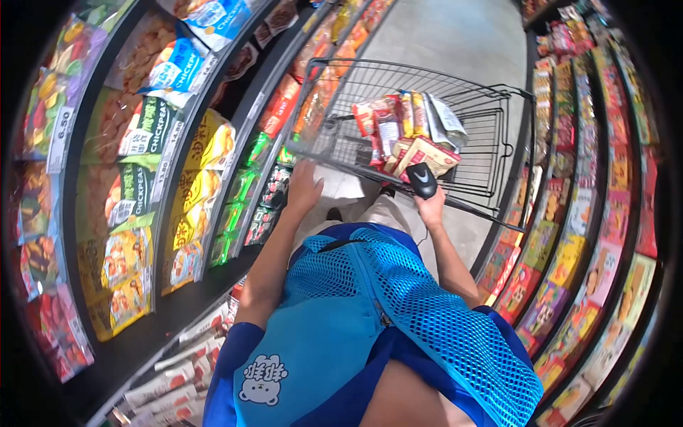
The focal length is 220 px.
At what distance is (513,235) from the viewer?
105.0cm

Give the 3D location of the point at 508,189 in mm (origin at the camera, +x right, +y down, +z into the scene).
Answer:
(1245, -146, 1238)

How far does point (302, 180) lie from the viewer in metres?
0.541

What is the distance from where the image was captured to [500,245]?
113.5cm

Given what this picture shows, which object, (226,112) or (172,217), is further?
(226,112)

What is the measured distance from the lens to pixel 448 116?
0.641 metres

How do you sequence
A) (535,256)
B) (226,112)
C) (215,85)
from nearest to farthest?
1. (215,85)
2. (226,112)
3. (535,256)

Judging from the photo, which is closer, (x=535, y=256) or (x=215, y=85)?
(x=215, y=85)

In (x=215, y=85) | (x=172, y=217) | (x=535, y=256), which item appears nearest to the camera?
(x=215, y=85)

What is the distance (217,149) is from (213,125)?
0.234 feet

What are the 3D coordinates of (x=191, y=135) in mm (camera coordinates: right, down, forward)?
(-315, -158, 366)

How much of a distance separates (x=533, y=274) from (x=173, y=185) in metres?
1.579

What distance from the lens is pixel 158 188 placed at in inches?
13.46

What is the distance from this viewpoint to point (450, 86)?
625mm

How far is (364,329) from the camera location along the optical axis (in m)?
0.198

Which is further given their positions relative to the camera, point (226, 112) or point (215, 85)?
point (226, 112)

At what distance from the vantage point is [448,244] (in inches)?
18.97

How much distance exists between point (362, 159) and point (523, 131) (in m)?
1.308

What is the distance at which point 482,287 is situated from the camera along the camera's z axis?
1.122 m

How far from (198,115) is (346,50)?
1.059 meters

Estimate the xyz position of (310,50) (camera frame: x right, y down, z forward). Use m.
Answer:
(-0.113, -0.624, 0.682)

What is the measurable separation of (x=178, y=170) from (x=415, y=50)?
1921 millimetres

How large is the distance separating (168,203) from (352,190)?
1.100 meters
